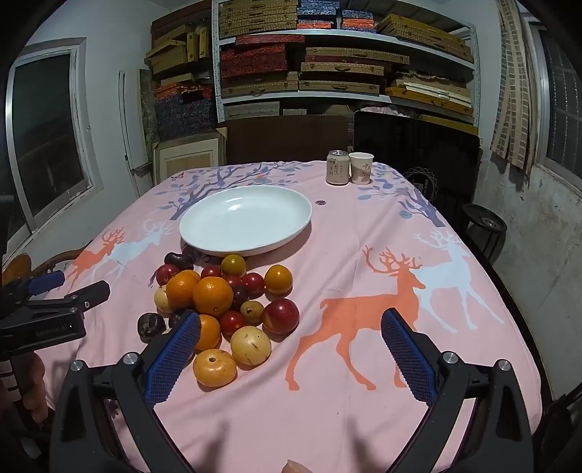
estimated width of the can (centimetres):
6
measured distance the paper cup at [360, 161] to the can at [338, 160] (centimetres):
6
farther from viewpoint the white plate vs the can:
can
